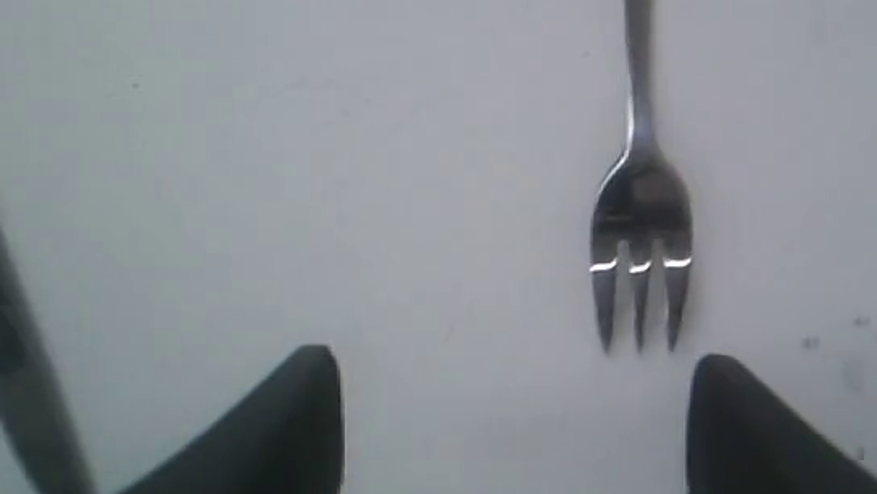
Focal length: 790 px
how far r the fingers from the knife near x=34, y=409 The knife near x=34, y=409 is 162 millimetres away.
